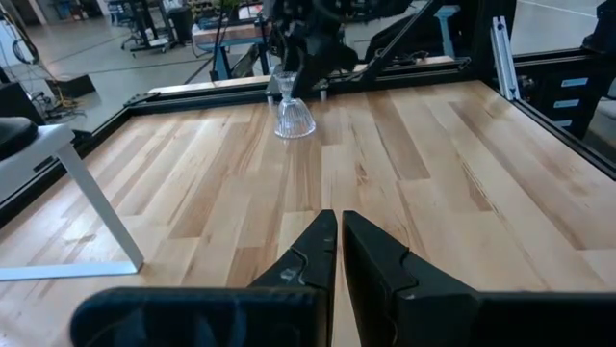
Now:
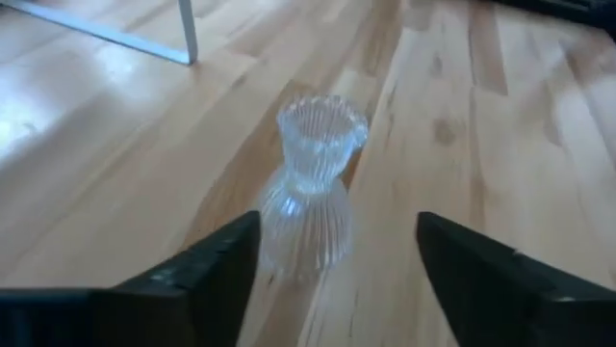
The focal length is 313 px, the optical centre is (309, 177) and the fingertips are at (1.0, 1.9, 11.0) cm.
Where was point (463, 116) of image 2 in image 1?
[399, 216]
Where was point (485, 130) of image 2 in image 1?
[423, 223]
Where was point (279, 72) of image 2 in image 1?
[224, 244]
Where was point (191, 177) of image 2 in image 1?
out of view
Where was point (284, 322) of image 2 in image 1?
out of view
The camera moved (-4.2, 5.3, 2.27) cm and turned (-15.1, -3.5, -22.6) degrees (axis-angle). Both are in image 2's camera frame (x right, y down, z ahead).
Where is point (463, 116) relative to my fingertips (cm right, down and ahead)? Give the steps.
Same point in image 1: (399, 216)
Lens distortion: small
Without the rotation = (399, 216) rotated by (15.1, 3.5, 22.6) degrees = (412, 171)
Disparity in y = 171 - 116 = 55 px
Pixels from centre = 171 - 177 = -6 px
Depth = (focal length * move down - pixels from centre * move ahead) / disparity = (313 * 5.3 - (-6) * 2.27) / 55 = (1658.9 - (-13.62)) / 55 = 1672.52 / 55 = 30.4 cm
Right of the camera = (x - centre x) * depth / focal length = (463 - 309) * 30.4 / 313 = 15.0 cm
Down from the camera = (y - centre y) * depth / focal length = (116 - 177) * 30.4 / 313 = -5.9 cm
Offset = (right, down, depth) - fingertips = (15.0, -5.9, 30.4) - (1.0, 1.9, 11.0) = (14.0, -7.8, 19.4) cm
Between the fingers? no
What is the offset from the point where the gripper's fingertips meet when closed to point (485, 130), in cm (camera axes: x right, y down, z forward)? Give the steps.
Same point in image 1: (423, 223)
Lens distortion: small
Without the rotation = (423, 223) rotated by (15.1, 3.5, 22.6) degrees = (431, 186)
Disparity in y = 186 - 130 = 56 px
Pixels from centre = 186 - 177 = 9 px
Depth = (focal length * move down - pixels from centre * move ahead) / disparity = (313 * 5.3 - 9 * 2.27) / 56 = (1658.9 - 20.43) / 56 = 1638.47 / 56 = 29.3 cm
Right of the camera = (x - centre x) * depth / focal length = (485 - 309) * 29.3 / 313 = 16.5 cm
Down from the camera = (y - centre y) * depth / focal length = (130 - 177) * 29.3 / 313 = -4.4 cm
Offset = (right, down, depth) - fingertips = (16.5, -4.4, 29.3) - (1.0, 1.9, 11.0) = (15.5, -6.3, 18.3) cm
Between the fingers? no
